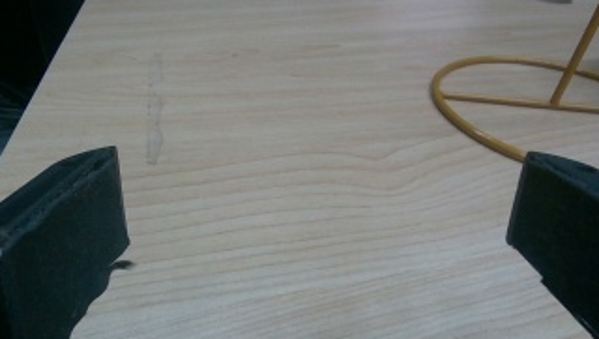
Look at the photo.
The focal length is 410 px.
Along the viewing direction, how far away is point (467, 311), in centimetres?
15.3 cm
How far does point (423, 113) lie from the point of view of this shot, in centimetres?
26.8 cm
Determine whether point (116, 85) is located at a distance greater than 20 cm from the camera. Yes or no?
yes
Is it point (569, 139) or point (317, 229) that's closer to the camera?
point (317, 229)
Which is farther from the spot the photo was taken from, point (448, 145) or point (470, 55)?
point (470, 55)
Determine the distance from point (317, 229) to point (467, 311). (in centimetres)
6.6 cm
